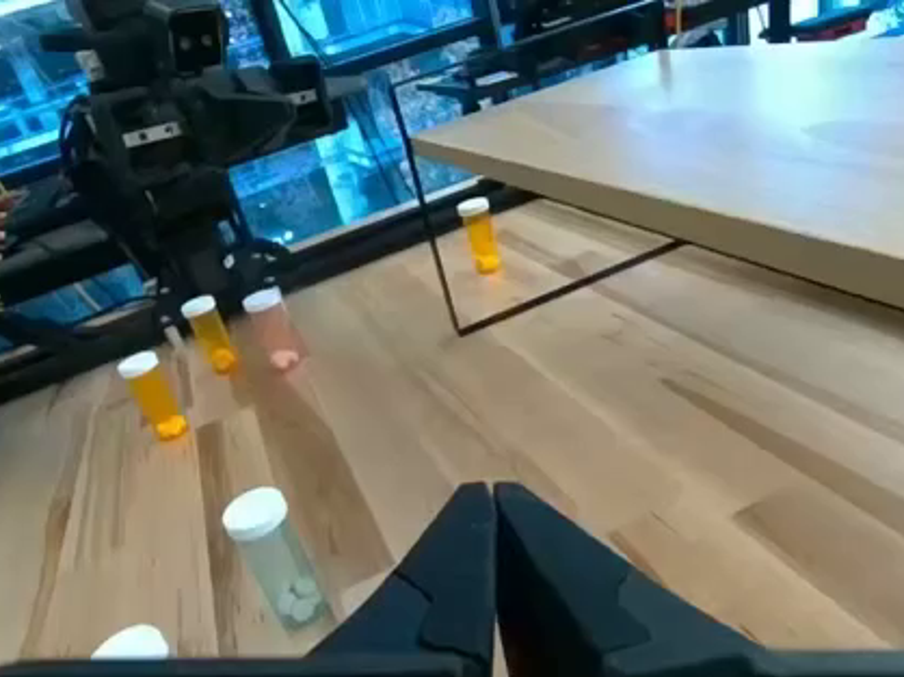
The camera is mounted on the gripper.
### The medicine bottles — how far ahead of the fingertips along the approach axis, in mm?
150 millimetres

### Aligning with the medicine bottles. Lateral correction? Vertical correction, in mm?
Left: 81 millimetres, down: 107 millimetres

